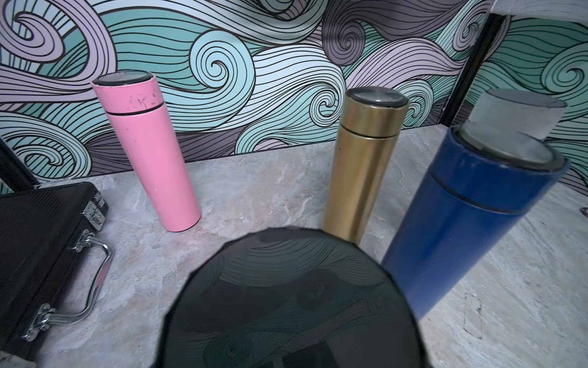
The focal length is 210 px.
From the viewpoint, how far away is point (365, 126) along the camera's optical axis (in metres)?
0.200

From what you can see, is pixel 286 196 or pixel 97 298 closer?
pixel 97 298

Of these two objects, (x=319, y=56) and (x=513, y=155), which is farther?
(x=319, y=56)

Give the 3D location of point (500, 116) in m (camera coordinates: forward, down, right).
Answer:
(0.194, -0.063, 0.199)

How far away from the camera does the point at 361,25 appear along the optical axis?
50.4 centimetres

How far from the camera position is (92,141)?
0.459 m

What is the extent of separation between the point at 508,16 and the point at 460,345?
78.0 cm

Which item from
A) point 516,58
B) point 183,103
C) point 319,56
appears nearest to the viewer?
point 183,103

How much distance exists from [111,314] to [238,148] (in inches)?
16.27

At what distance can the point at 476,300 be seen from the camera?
28.1 centimetres

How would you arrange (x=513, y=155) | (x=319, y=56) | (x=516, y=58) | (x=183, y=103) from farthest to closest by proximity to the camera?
1. (x=516, y=58)
2. (x=319, y=56)
3. (x=183, y=103)
4. (x=513, y=155)

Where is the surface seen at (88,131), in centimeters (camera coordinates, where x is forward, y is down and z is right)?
(44.6, -11.5, -43.9)

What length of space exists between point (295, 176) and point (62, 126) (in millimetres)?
499

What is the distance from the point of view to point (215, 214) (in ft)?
1.275

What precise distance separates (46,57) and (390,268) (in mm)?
634

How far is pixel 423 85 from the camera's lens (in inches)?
25.79

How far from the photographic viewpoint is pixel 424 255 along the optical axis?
17.6 cm

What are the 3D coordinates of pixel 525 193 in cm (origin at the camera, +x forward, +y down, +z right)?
(11.9, 0.3, 13.6)

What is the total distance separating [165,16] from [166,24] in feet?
0.039

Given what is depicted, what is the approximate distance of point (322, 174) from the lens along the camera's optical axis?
49.0cm

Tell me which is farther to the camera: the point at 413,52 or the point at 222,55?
the point at 413,52

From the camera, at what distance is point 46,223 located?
282 millimetres

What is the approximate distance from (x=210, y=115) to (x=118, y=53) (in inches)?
7.54
